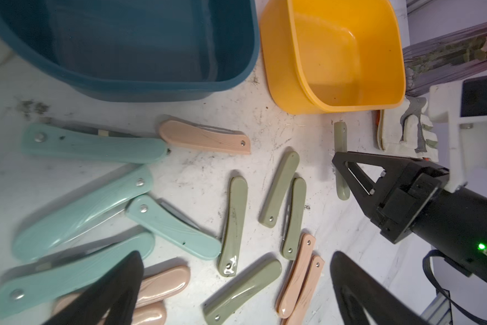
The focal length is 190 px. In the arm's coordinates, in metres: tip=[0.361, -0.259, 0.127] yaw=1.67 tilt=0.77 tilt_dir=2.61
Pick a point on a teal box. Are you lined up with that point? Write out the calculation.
Teal box: at (121, 34)
Going straight down, the gripper lands at: (189, 224)
Error right in the picture ~ -0.065 m
Error up in the picture ~ 0.160 m
Picture right, in the arm's axes = (cos(yaw), sin(yaw)) = (cos(1.67), sin(1.67)) = (-0.099, 0.995)
Picture up, in the arm's axes = (-sin(yaw), cos(yaw)) = (-0.995, -0.099)
Move = error right * picture right + error up * picture up = -0.065 * (-0.099, 0.995) + 0.160 * (-0.995, -0.099) = (-0.153, -0.081) m
New position = tip + move = (0.361, -0.259) + (-0.153, -0.081) = (0.208, -0.340) m
Length of the move = sqrt((-0.153)**2 + (-0.081)**2) = 0.173 m
Lined up (within 0.02 m)? 0.173 >= 0.02, so no
